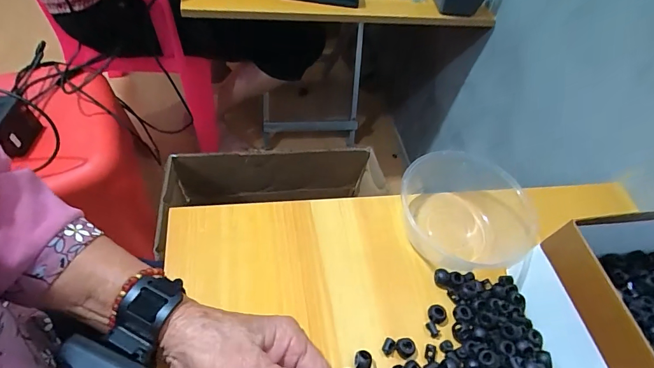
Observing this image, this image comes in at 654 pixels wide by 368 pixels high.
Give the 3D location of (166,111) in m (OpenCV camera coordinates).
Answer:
(-0.445, -0.200, 1.025)

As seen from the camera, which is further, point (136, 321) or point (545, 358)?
point (545, 358)

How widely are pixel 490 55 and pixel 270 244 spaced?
0.64m

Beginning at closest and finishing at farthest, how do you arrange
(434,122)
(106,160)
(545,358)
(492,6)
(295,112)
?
(545,358)
(106,160)
(492,6)
(434,122)
(295,112)

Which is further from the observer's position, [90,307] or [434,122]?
[434,122]

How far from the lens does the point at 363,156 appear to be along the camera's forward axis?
812mm

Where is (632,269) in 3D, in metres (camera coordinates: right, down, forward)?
(0.339, 0.096, 0.421)

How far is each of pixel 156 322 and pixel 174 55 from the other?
667mm

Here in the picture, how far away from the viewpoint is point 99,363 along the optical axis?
0.25m

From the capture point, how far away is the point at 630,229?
1.513ft

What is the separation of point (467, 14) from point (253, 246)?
24.75 inches

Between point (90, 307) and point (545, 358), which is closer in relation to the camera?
point (90, 307)

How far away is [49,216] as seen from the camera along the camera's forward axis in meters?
0.28

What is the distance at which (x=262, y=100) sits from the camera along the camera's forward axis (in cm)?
98.7

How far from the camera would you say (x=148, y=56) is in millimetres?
759

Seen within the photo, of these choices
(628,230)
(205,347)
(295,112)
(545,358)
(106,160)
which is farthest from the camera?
(295,112)

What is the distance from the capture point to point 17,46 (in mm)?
1582

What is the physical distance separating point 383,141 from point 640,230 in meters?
0.86

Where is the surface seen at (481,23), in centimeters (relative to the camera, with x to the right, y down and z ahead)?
(29.5, -30.7, 72.9)

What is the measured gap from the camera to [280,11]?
65.9 centimetres

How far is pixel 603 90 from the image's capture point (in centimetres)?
58.3

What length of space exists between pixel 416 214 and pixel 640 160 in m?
0.37

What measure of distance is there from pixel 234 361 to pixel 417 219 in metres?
0.27
